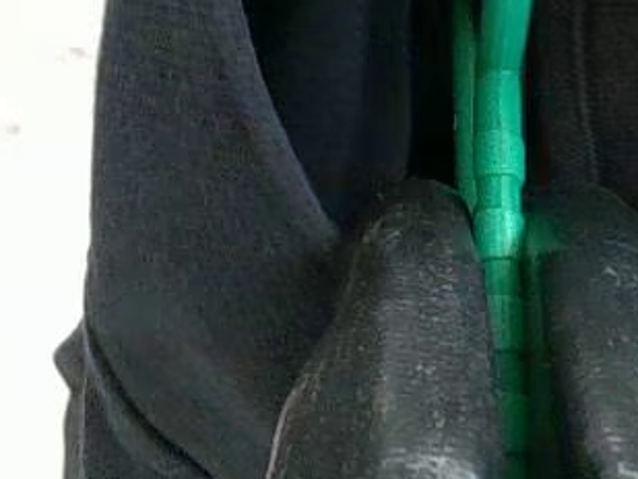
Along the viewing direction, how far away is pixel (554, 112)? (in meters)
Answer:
Roughly 0.114 meters.
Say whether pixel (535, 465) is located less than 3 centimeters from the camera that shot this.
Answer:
no
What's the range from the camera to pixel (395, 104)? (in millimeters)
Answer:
Approximately 104 millimeters.
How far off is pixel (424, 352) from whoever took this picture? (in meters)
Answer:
About 0.061 meters.
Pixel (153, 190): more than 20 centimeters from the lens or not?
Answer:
no
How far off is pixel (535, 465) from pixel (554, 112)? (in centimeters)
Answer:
6.1 centimeters
